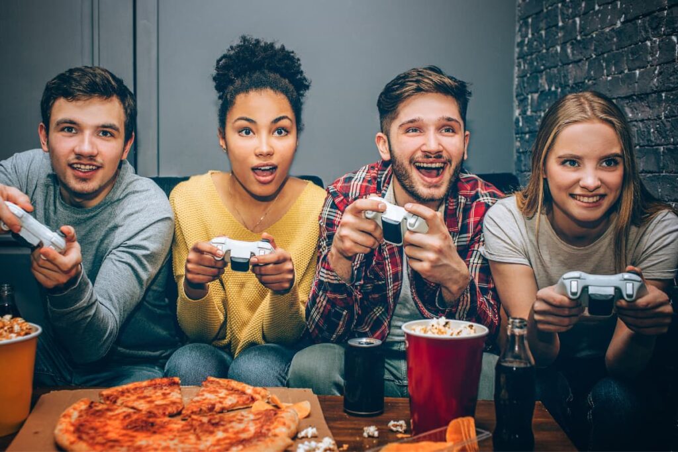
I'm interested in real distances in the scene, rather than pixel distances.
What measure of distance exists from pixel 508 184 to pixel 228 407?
117cm

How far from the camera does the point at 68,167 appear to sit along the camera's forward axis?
1.87 metres

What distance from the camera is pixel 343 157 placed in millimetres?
1990

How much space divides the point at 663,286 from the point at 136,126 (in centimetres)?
169

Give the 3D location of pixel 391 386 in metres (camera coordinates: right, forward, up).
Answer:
(0.16, 1.80, -0.48)

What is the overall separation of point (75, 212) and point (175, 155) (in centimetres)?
35

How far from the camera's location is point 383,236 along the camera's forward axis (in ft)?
5.93

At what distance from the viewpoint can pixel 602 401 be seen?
5.44 ft

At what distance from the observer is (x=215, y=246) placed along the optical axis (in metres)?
1.79

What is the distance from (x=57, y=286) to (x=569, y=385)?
58.2 inches

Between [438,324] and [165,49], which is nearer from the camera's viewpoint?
[438,324]

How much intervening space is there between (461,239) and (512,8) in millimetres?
799

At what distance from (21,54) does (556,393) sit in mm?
1945

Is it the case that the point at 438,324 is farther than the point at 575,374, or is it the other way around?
the point at 575,374

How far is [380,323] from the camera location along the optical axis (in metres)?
1.89

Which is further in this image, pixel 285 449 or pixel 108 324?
pixel 108 324

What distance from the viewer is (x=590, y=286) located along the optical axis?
1659mm

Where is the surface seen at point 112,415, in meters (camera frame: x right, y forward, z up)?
(-0.47, 1.25, -0.40)

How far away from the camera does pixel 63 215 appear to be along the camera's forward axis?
1.87 m

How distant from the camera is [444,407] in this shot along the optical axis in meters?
1.20

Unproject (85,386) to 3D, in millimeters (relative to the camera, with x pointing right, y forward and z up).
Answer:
(-772, 1831, -488)
